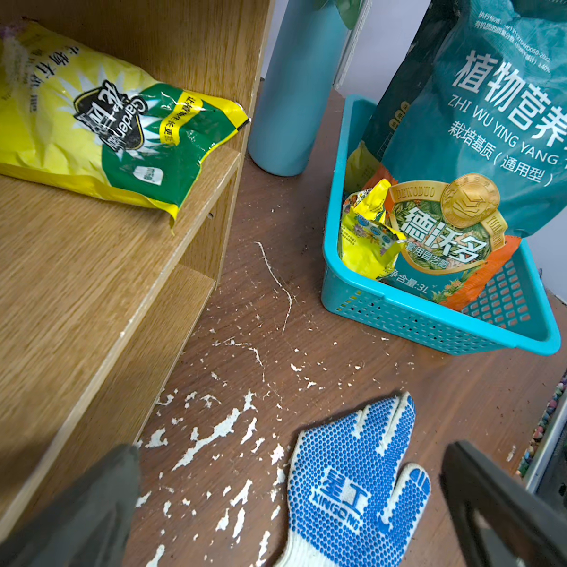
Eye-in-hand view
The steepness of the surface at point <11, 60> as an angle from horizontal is 36 deg.
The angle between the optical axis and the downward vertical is 38 deg.
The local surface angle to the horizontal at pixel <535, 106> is 70 deg.
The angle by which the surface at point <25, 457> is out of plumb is 88 deg.
